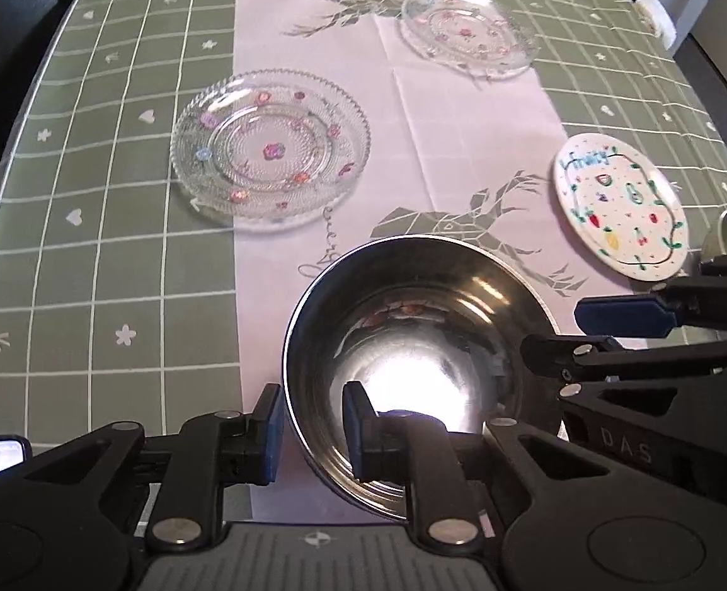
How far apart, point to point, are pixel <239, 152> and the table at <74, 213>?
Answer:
About 13.7 centimeters.
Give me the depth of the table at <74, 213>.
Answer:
About 30.5 centimeters.
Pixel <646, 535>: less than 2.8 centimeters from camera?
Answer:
No.
